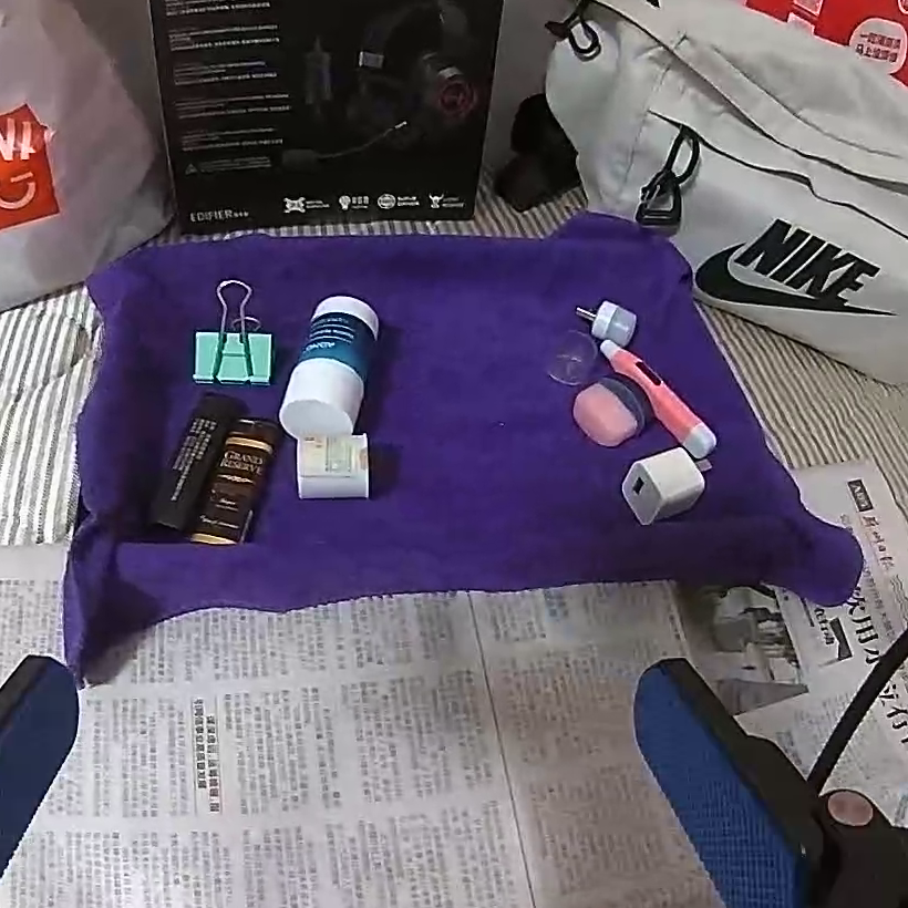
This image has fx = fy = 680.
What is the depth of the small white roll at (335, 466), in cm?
30.2
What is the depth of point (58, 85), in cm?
27.9
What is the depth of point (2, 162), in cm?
29.7
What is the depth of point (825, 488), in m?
0.32
